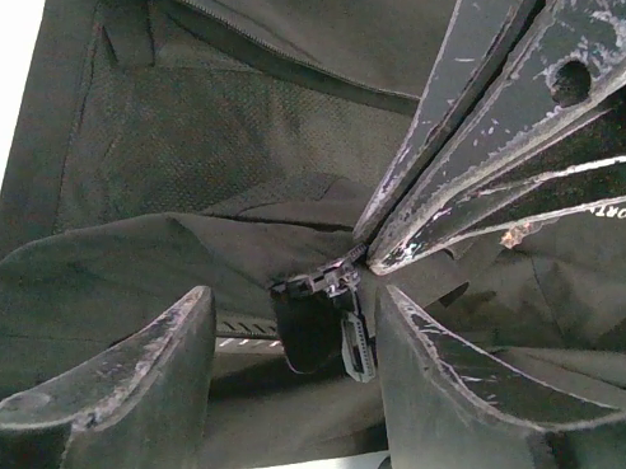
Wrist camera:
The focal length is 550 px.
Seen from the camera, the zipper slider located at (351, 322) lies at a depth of 0.15 meters.
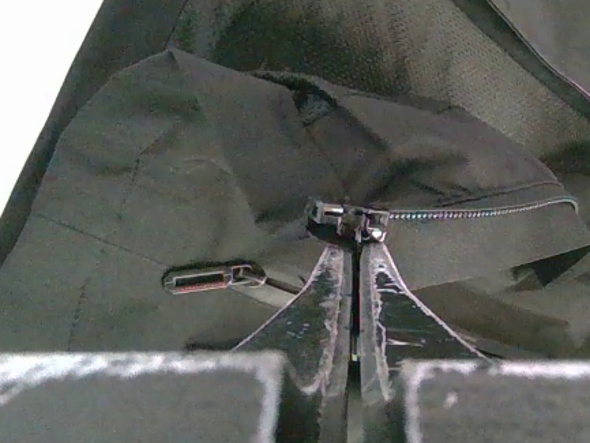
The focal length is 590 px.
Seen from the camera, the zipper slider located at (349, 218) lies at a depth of 0.14 meters.
